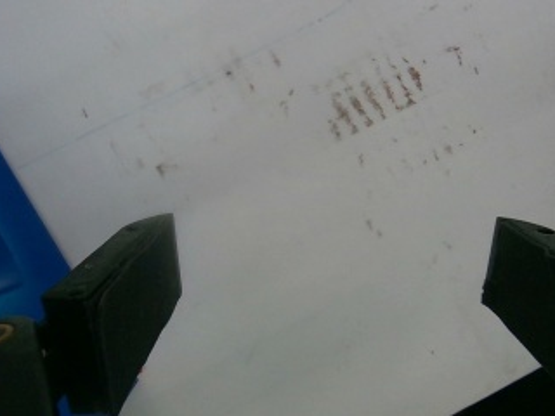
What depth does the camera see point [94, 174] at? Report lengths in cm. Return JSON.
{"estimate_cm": 24.6}
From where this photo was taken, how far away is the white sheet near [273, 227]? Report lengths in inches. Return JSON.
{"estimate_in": 10.1}
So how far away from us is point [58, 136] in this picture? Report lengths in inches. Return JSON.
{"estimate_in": 9.6}
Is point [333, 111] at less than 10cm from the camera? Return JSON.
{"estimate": false}
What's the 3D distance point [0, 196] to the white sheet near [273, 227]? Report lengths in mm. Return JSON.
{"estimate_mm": 160}
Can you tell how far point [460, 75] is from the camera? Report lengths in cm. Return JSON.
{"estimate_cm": 25.3}
